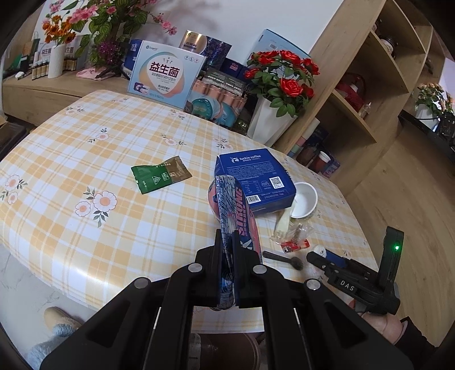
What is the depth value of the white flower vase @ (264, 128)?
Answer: 0.655m
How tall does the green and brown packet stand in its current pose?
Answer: 0.018m
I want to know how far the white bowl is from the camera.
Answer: 0.373m
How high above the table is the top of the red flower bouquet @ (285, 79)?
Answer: 0.370m
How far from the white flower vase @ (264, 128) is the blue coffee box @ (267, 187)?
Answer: 0.415m
